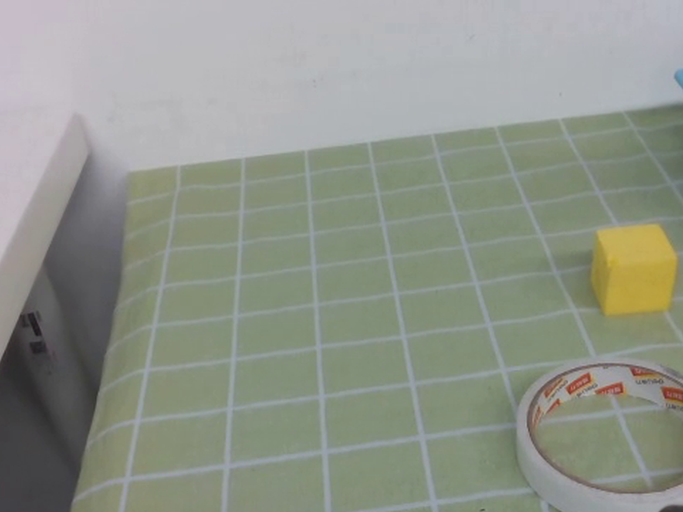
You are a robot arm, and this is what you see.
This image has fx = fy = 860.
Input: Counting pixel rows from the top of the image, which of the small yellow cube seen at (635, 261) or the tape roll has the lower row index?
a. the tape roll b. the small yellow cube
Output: b.
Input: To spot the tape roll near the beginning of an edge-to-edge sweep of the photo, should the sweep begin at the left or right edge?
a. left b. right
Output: b.
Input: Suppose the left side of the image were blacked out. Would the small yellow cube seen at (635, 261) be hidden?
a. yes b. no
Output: b.
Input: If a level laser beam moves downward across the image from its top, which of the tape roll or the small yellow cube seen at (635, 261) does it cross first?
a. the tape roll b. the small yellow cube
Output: b.
